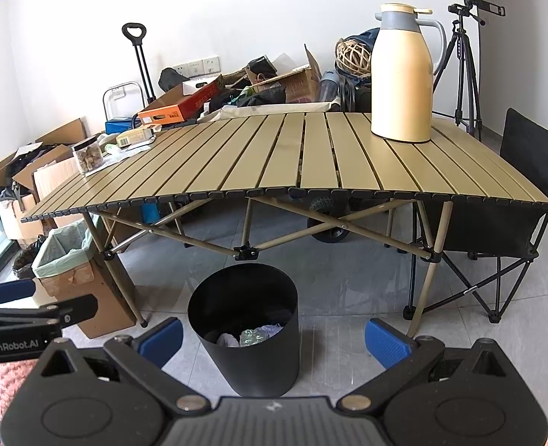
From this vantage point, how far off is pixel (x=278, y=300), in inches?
about 25.0 inches
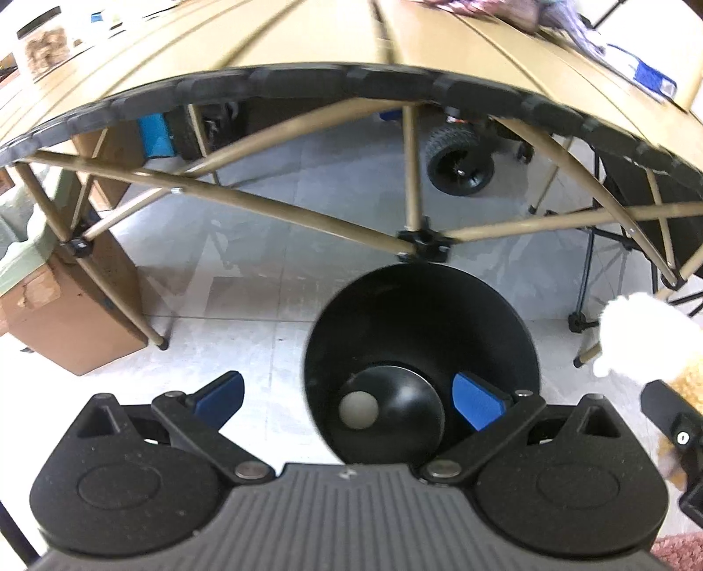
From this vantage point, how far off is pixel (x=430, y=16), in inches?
about 6.0 inches
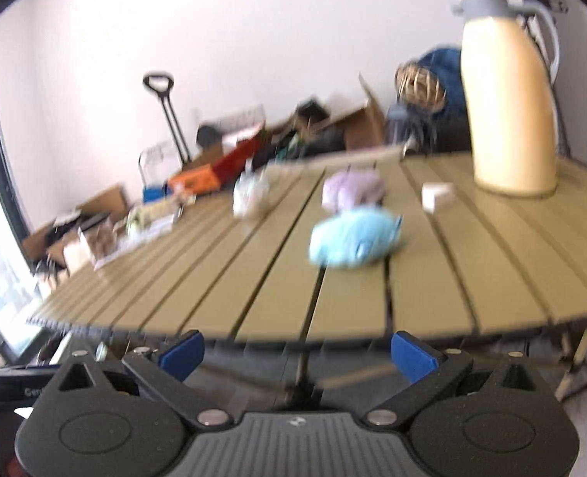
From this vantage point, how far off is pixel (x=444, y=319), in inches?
about 6.6 inches
